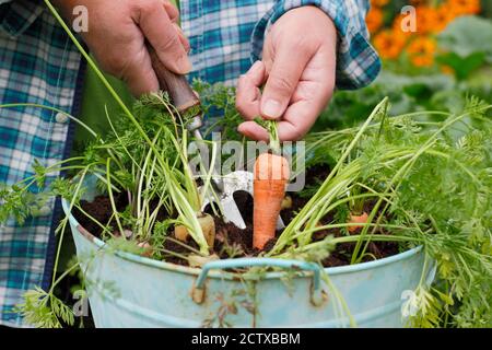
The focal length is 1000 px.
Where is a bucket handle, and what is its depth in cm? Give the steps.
Pixel: (260, 261)
Edges: (200, 273), (320, 275)
Span in the image = sqrt((320 - 200)^2 + (275 - 273)^2) = 120 px
Physical span: about 11.3 cm
Depth = focal length * physical span / span in the image = 1000 * 11.3 / 120 = 94.2 cm
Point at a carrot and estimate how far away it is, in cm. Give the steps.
Pixel: (268, 196)
Edges: (260, 248), (273, 154)
Span in the image = sqrt((273 - 260)^2 + (248 - 154)^2) = 95 px
Physical span: about 10.3 cm
Depth = focal length * physical span / span in the image = 1000 * 10.3 / 95 = 108.4 cm
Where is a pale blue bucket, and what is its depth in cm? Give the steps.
Pixel: (220, 290)
Edges: (89, 287), (430, 280)
Span in the image = sqrt((430 - 89)^2 + (287 - 280)^2) = 341 px
Physical span: about 32.8 cm
Depth = focal length * physical span / span in the image = 1000 * 32.8 / 341 = 96.2 cm
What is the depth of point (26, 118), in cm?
135.6
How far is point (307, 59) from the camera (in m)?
1.215
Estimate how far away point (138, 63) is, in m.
1.168
